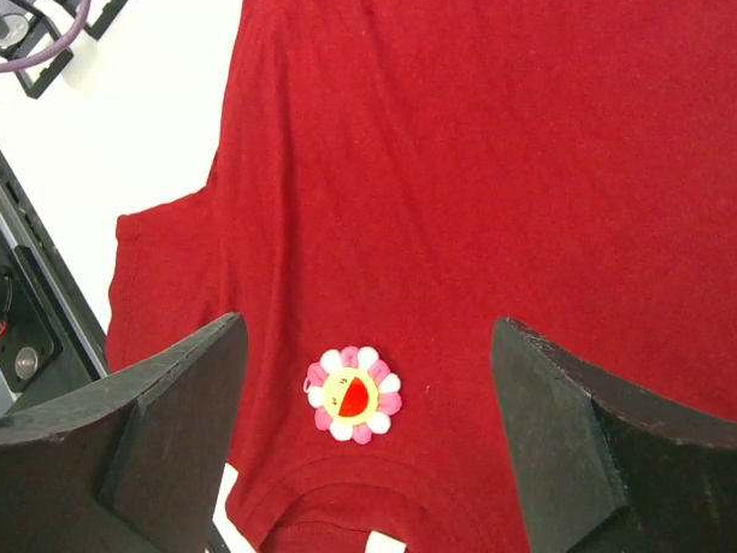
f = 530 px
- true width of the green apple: Not in the image.
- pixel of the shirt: [570, 156]
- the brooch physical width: 2.6 in.
